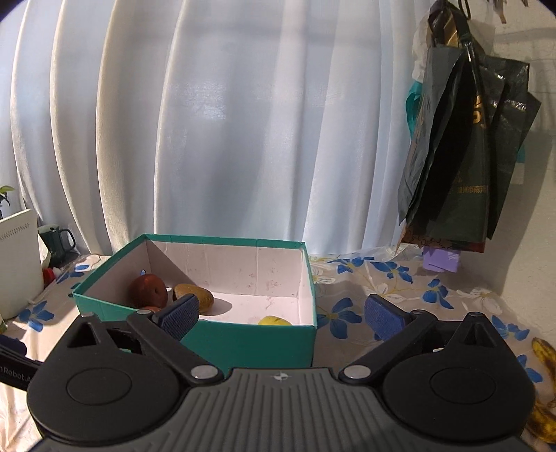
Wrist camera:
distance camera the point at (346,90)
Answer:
about 47.5 cm
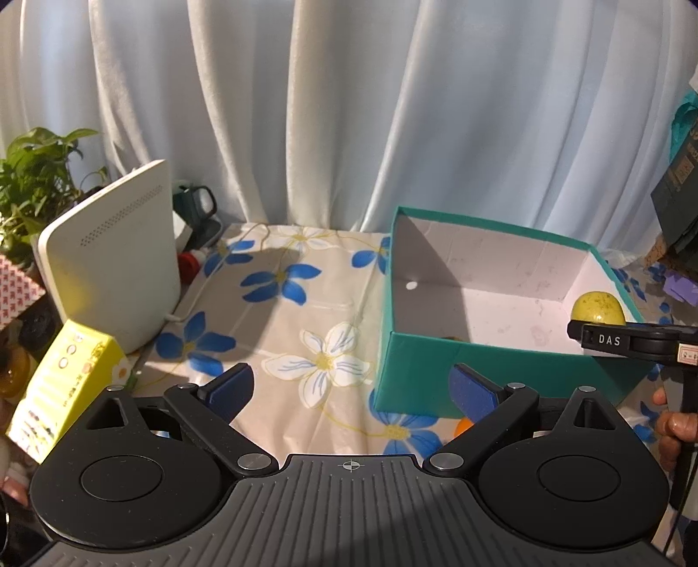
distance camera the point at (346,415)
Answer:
about 27.9 cm
